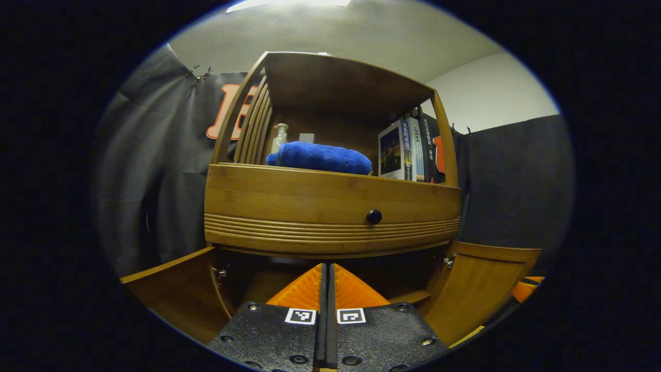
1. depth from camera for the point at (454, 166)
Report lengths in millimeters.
322 millimeters or so.
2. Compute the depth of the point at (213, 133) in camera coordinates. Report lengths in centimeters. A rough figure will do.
Roughly 52 centimeters.
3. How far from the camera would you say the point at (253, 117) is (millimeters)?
Approximately 418 millimeters.
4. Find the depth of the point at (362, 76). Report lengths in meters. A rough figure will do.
0.39 meters from the camera.
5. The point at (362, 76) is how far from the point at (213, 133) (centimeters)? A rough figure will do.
Estimated: 61 centimeters.
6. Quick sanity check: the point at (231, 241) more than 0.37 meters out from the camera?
No
